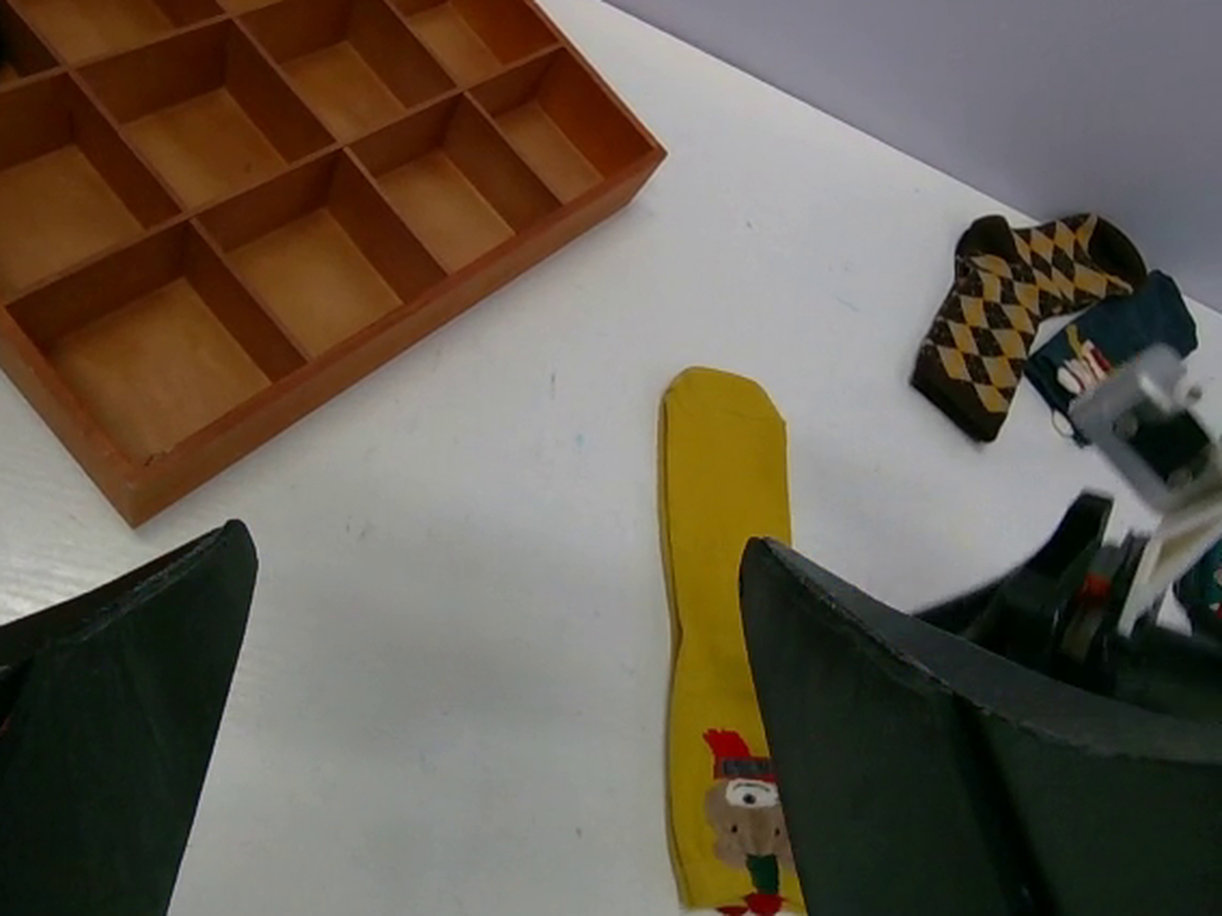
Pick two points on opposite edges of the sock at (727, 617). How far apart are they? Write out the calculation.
Physical size ≈ 28.5 cm
Opposite edges: (719, 370), (738, 915)
Size in the image = √((738 - 719)² + (915 - 370)²) = 545 px
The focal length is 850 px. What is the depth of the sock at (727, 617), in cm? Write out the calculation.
Depth = focal length · physical size / size in the image = 850 · 28.5 / 545 = 44.4 cm
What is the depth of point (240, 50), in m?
0.413
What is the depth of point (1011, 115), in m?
0.624
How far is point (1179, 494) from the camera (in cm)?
23.7
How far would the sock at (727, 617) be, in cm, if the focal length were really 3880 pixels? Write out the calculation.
Depth = focal length · physical size / size in the image = 3880 · 28.5 / 545 = 202.9 cm
